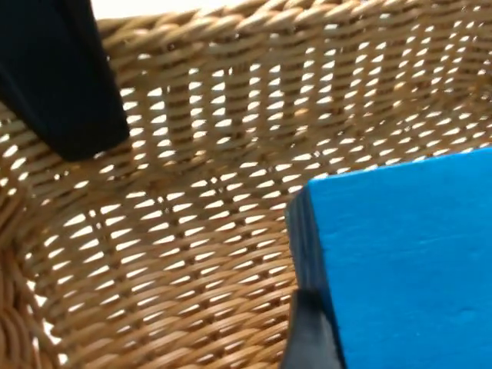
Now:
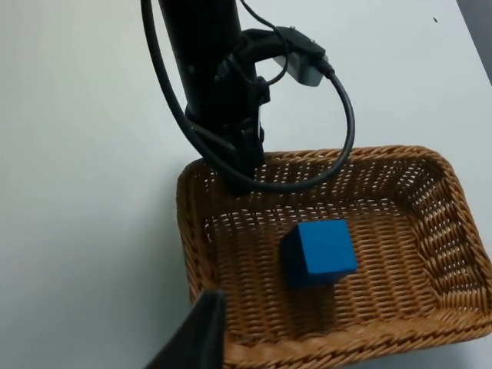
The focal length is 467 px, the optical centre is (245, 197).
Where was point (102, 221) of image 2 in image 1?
out of view
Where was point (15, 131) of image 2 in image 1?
out of view
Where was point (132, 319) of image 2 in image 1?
out of view
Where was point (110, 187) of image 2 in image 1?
out of view
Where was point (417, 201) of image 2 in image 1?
out of view
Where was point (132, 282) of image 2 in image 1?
out of view
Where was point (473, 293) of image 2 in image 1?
out of view
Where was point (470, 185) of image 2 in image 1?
out of view
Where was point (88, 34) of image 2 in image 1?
out of view
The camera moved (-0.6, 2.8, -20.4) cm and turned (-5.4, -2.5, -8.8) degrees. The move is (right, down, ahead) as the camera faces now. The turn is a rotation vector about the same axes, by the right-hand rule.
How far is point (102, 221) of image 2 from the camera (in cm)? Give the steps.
Match in image 1: out of view, so can't triangulate
Depth by eye ≈ 47.1 cm
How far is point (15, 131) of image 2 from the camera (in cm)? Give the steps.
Match in image 1: out of view, so can't triangulate
Depth by eye ≈ 48.8 cm
